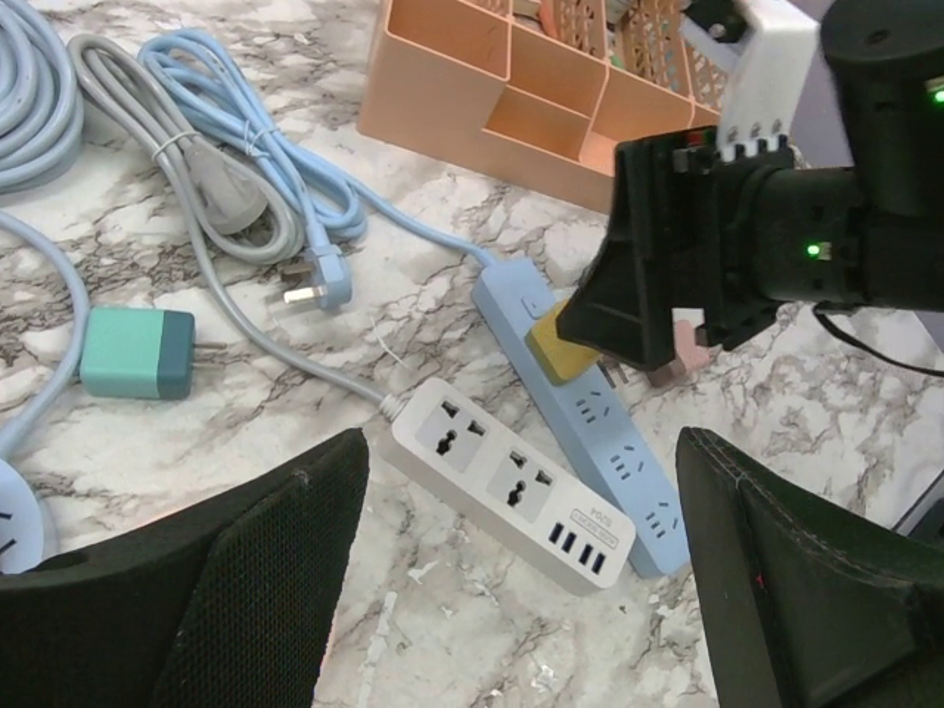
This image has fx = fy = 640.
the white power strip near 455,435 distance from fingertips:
223 millimeters
